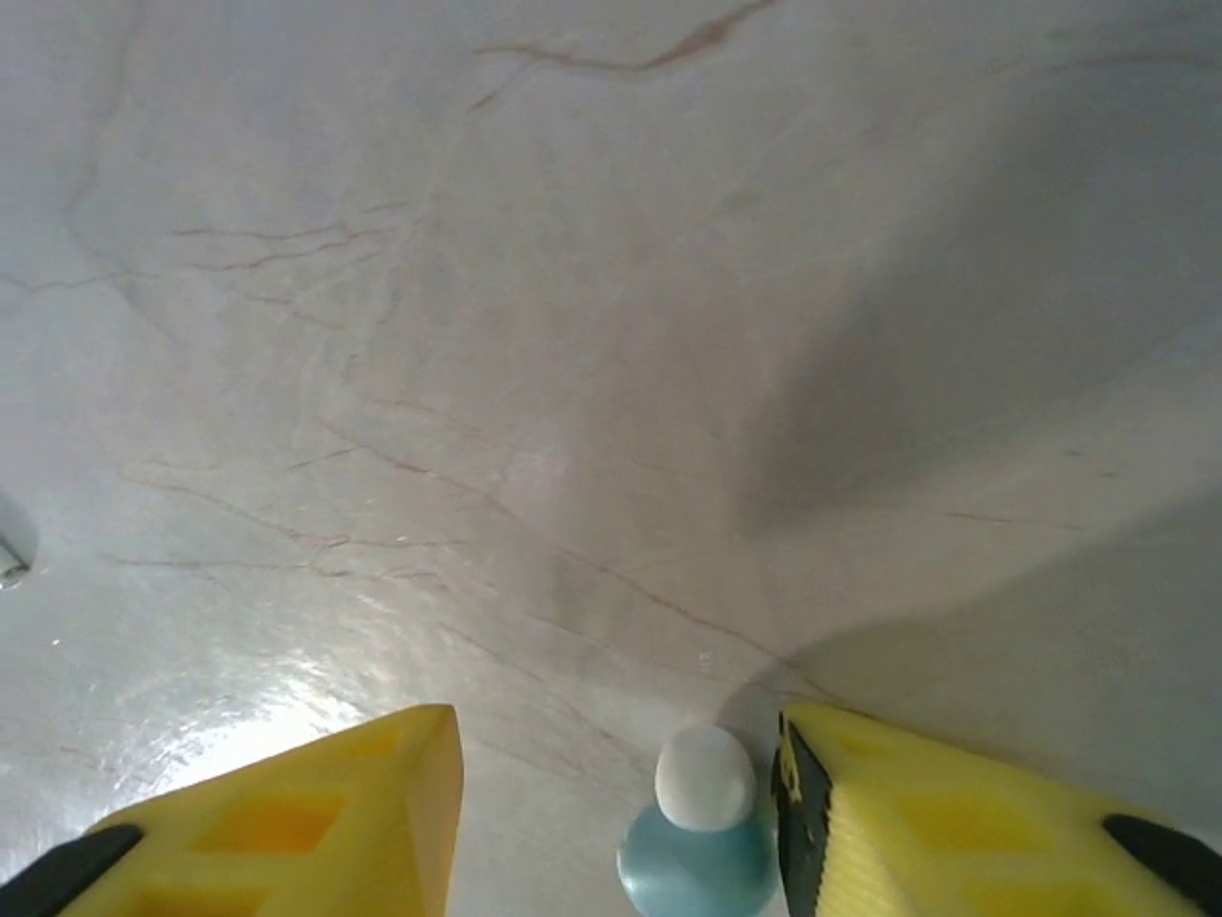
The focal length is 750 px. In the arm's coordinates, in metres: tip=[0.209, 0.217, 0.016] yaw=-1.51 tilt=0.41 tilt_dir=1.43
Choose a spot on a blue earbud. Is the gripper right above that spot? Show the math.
Blue earbud: at (697, 874)
Where the gripper would land: (636, 705)
Offset right in the picture ≈ 0.012 m
Offset up in the picture ≈ -0.014 m
Picture right, in the arm's axes = (cos(yaw), sin(yaw)) = (cos(-1.51), sin(-1.51)) = (0.061, -0.998)
Picture up, in the arm's axes = (-sin(yaw), cos(yaw)) = (0.998, 0.061)
Move = offset right · picture right + offset up · picture up = 0.012 · (0.061, -0.998) + (-0.014) · (0.998, 0.061) = (-0.013, -0.013) m
Goal = tip + move = (0.209, 0.217) + (-0.013, -0.013) = (0.196, 0.204) m
Length of the move = √((-0.013)² + (-0.013)²) = 0.018 m
Lined up (within 0.02 m)? 0.018 < 0.02, so yes
